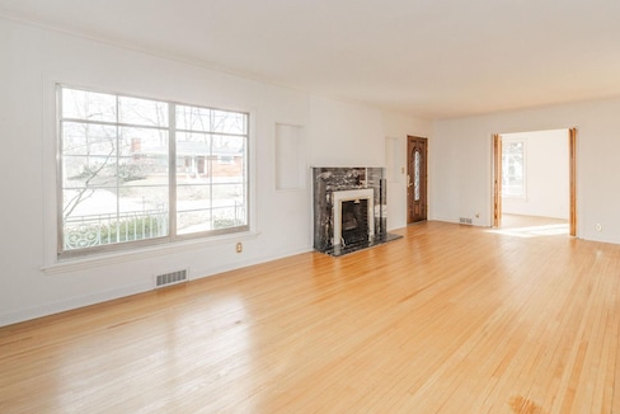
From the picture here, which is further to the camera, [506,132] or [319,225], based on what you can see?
[506,132]

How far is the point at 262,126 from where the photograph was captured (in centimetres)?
483

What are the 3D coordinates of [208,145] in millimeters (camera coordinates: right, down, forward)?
(-1287, -824, 4458)

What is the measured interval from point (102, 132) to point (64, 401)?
2.57 metres

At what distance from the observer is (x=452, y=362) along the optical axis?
224cm

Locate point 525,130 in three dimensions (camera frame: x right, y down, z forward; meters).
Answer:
(4.57, -1.63, 6.39)

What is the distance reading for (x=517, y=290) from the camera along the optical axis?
347 centimetres

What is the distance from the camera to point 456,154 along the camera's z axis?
7679 mm

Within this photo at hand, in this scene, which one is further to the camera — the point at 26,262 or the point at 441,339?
the point at 26,262

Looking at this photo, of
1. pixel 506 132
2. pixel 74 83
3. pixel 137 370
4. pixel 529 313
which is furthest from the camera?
pixel 506 132

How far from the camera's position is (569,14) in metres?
2.43

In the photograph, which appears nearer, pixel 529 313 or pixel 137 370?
pixel 137 370

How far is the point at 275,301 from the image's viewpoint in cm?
350

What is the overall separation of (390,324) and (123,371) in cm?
199

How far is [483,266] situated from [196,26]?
444 centimetres

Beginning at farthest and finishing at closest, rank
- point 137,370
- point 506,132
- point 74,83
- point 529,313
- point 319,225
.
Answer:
point 506,132
point 319,225
point 74,83
point 529,313
point 137,370

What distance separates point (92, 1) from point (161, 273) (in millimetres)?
2739

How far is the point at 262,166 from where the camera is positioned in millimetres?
4864

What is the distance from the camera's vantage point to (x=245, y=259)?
4795mm

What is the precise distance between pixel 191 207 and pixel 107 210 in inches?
34.8

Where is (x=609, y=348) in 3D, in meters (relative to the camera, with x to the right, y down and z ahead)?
(2.24, 1.06, 2.27)

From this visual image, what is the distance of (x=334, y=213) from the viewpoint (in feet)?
18.1

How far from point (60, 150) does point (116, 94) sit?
0.78 metres
